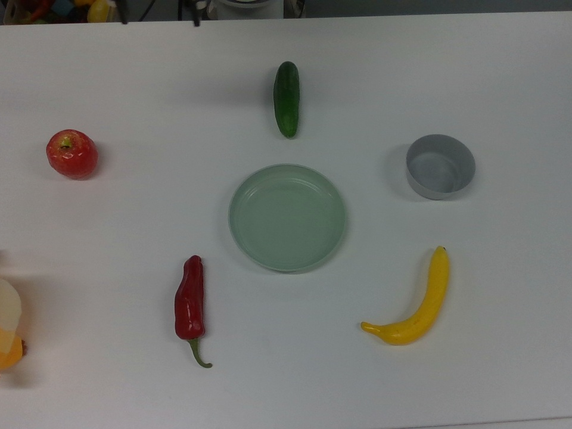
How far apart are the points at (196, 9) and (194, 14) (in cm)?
0.7
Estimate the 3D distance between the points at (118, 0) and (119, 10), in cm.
1.3
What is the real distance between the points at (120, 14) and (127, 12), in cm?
1.8
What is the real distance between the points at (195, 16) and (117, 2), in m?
0.095
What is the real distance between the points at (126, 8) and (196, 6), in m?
0.096
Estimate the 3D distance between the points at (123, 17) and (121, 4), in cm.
1.6
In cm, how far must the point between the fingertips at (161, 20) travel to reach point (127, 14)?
4.4
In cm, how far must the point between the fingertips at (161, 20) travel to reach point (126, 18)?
4.4
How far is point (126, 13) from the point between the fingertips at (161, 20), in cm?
4.4
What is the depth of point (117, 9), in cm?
65.9
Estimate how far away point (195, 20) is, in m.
0.669
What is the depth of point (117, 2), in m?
0.650
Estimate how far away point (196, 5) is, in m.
0.654
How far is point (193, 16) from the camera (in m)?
0.663
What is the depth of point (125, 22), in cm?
67.8
